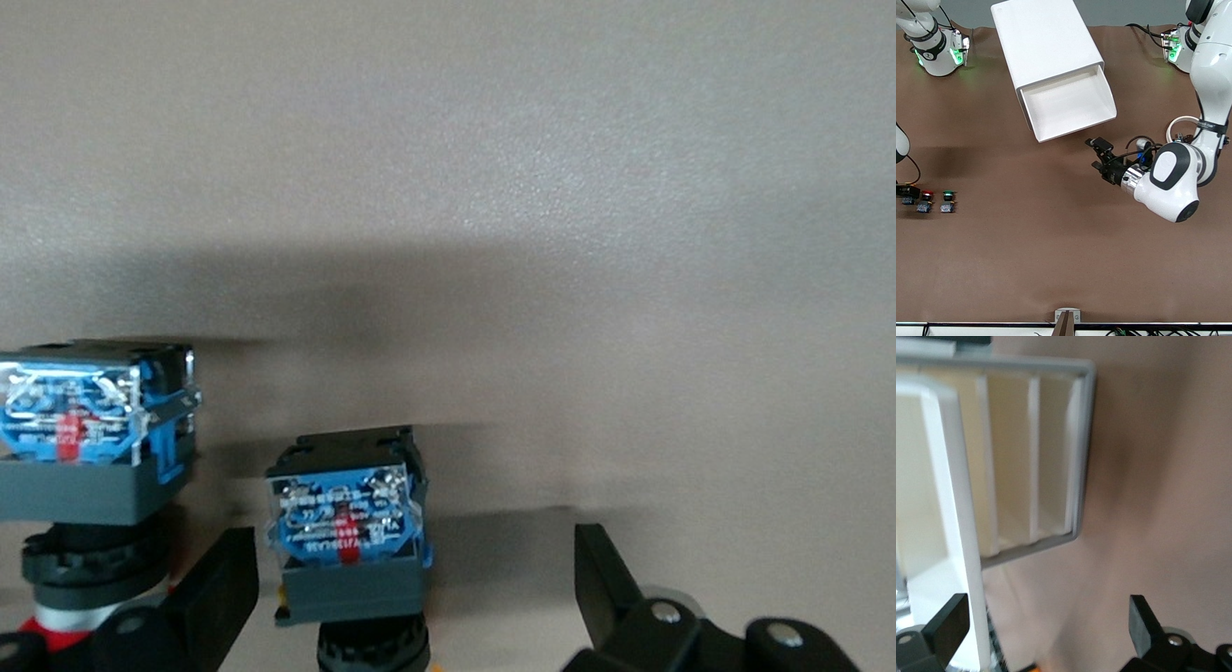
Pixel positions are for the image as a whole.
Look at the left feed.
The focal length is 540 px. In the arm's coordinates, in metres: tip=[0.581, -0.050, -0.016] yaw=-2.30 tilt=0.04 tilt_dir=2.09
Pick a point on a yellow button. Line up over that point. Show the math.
Yellow button: pixel (344, 527)
Spot straight below the gripper: (415, 535)
Offset right in the image ~ -0.014 m
Offset up in the image ~ 0.020 m
Image right, in the arm's axes = (cos(yaw), sin(yaw)) = (cos(-2.30), sin(-2.30)) = (-0.666, -0.746)
Image up, in the arm's axes = (-sin(yaw), cos(yaw)) = (0.746, -0.666)
Move = offset right * image right + offset up * image up = -0.014 * (-0.666, -0.746) + 0.020 * (0.746, -0.666) = (0.024, -0.003) m
New position = tip + move = (0.581, -0.050) + (0.024, -0.003) = (0.605, -0.053) m
Distance to move = sqrt(0.024**2 + (-0.003)**2) = 0.024 m
Lined up before moving (within 0.02 m)? 0.024 >= 0.02, so no
